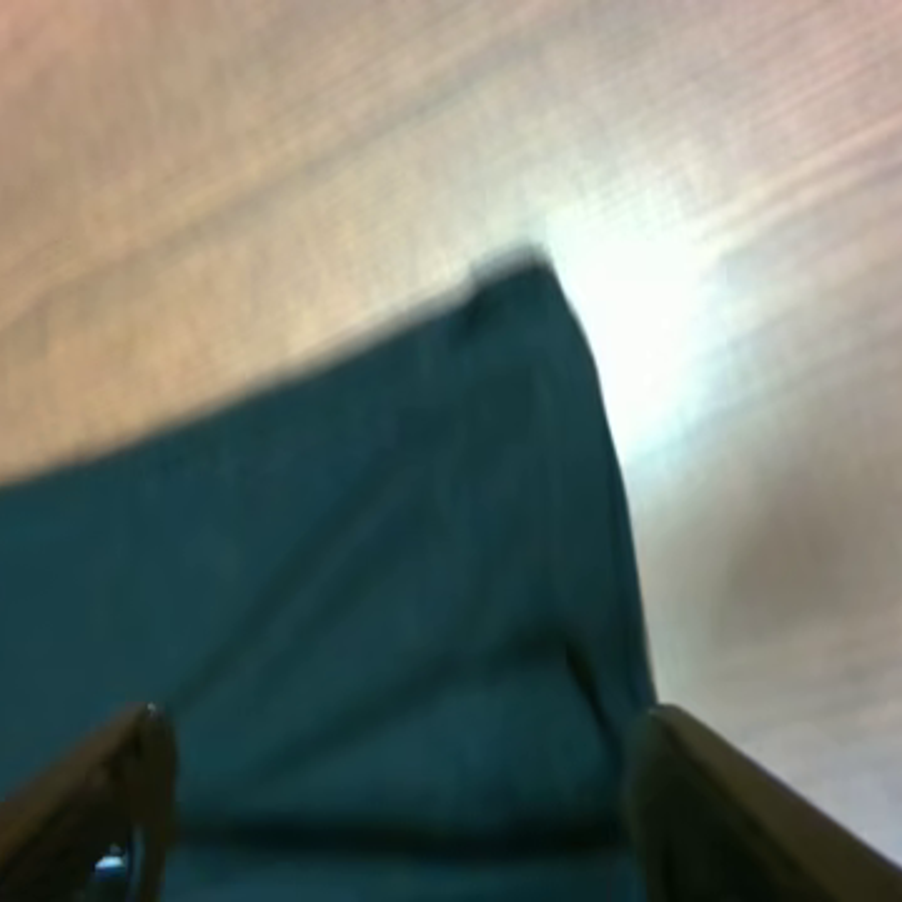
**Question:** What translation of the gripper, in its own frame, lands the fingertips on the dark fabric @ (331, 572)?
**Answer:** 0.024 m to the left; 0.087 m down; 0.170 m forward

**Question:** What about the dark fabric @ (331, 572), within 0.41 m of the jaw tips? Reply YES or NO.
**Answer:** YES

